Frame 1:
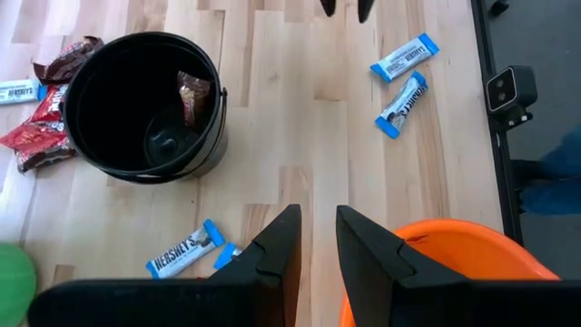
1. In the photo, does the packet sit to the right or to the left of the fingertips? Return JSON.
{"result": "right"}
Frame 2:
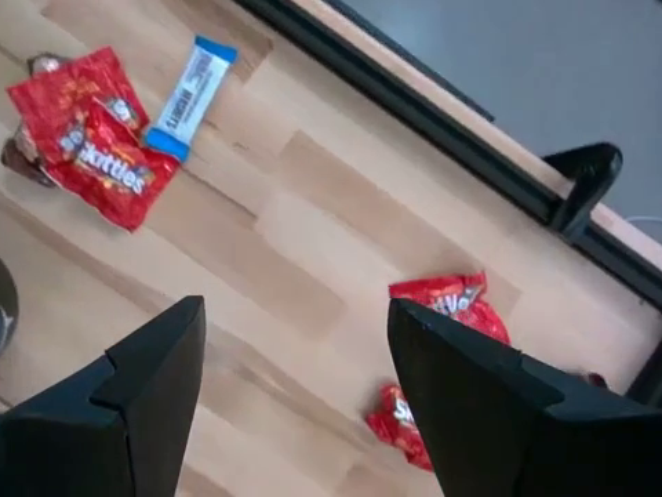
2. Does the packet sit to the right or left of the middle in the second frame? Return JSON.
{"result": "left"}
